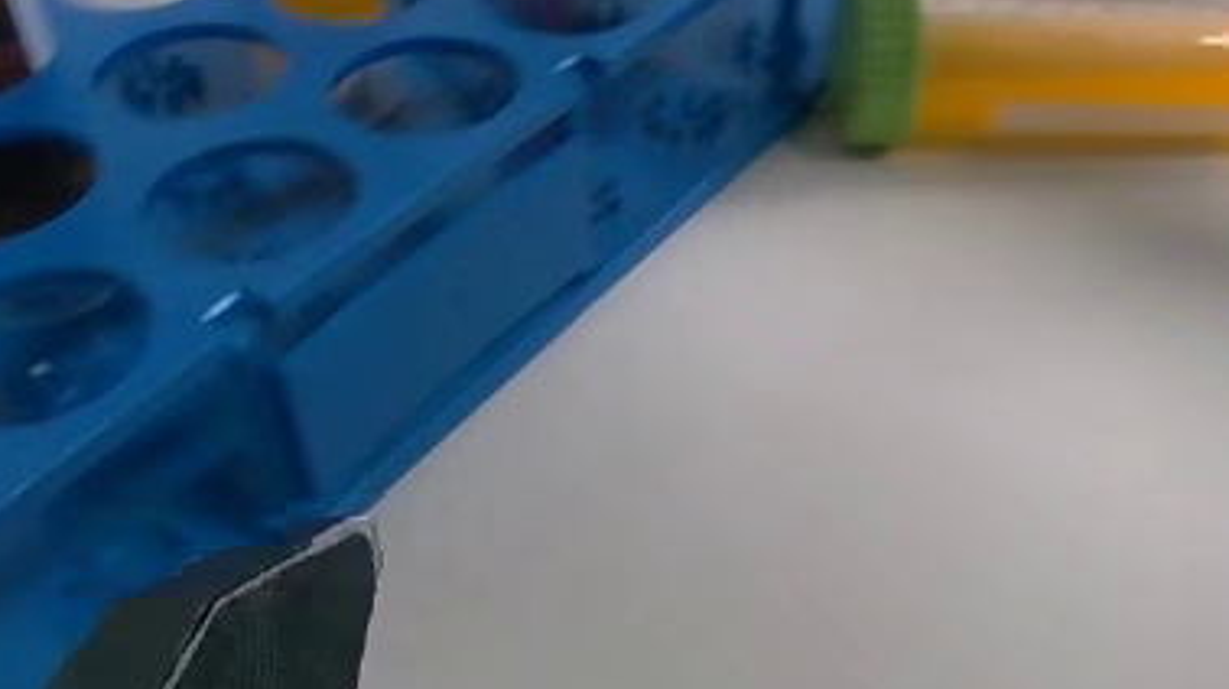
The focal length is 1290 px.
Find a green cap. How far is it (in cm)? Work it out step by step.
Position in the image: (872, 92)
Edge pixels: (835, 54), (919, 65)
Span in the image = sqrt((919 - 835)**2 + (65 - 54)**2) = 85 px
Real span ~ 1.7 cm
Depth = focal length * real span / span in the image = 1290 * 1.7 / 85 = 25.8 cm
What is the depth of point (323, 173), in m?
0.188
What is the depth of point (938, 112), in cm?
25.3
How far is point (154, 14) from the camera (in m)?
0.207
